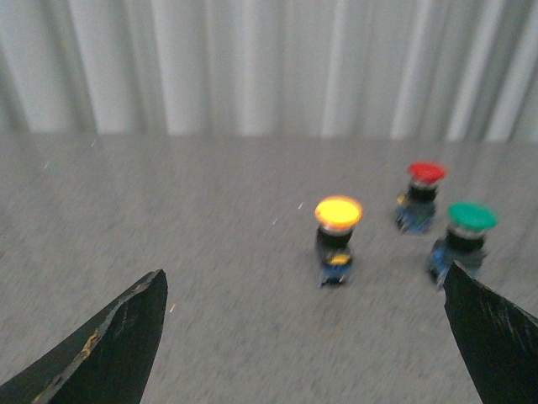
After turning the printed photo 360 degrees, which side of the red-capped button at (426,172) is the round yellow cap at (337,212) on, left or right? left
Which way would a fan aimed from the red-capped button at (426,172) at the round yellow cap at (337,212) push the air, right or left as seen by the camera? left
